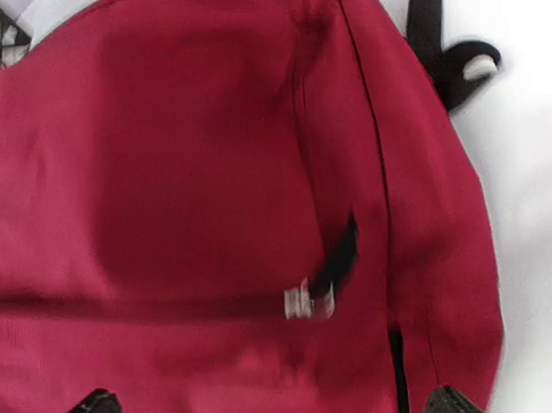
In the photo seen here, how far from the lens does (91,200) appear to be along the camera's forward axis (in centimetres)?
18.0

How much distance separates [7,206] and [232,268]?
0.135 meters

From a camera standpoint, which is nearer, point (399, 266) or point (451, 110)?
point (399, 266)

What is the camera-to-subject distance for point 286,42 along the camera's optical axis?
0.710ft

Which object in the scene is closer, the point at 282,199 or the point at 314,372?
the point at 314,372

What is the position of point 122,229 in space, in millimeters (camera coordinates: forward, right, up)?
(180, -74, -11)

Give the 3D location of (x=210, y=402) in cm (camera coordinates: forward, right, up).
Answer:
(16.8, -3.1, -9.3)

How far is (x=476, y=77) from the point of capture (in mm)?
220

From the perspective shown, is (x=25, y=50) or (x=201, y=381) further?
(x=25, y=50)

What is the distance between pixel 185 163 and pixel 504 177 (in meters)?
0.185

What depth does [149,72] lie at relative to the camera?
7.88 inches

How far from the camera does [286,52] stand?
8.51 inches

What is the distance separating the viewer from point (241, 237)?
19.0 centimetres

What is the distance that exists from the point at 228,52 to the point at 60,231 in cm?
13.5

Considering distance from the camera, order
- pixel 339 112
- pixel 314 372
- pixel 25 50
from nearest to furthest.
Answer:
1. pixel 314 372
2. pixel 339 112
3. pixel 25 50

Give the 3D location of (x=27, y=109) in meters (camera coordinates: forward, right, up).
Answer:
(0.191, -0.144, 0.057)

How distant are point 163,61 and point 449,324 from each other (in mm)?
206

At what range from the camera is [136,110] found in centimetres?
19.4

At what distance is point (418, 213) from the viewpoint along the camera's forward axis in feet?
0.593

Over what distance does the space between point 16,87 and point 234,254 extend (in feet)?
0.545

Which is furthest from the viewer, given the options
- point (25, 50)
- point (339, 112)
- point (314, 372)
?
point (25, 50)

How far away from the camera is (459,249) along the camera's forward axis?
17.4cm

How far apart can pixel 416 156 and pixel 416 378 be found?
0.360 ft
